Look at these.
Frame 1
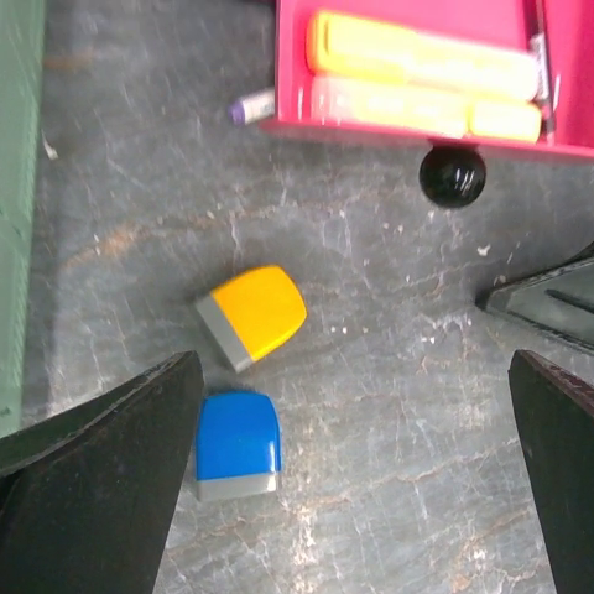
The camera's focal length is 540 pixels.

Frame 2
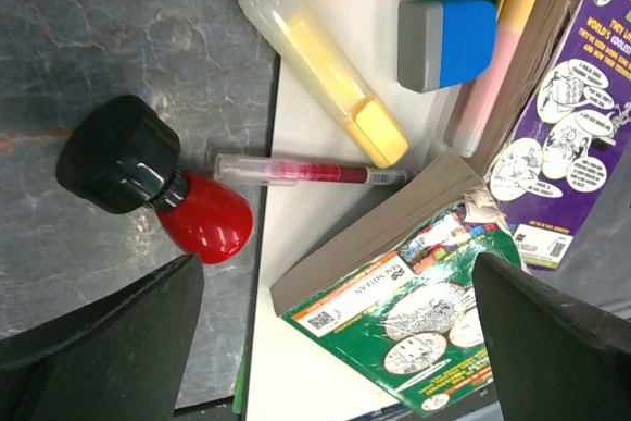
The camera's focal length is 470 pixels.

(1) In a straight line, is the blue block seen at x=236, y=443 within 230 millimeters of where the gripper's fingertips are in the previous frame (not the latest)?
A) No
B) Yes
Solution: B)
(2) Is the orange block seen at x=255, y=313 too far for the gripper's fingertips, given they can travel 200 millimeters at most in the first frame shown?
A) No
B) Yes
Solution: A)
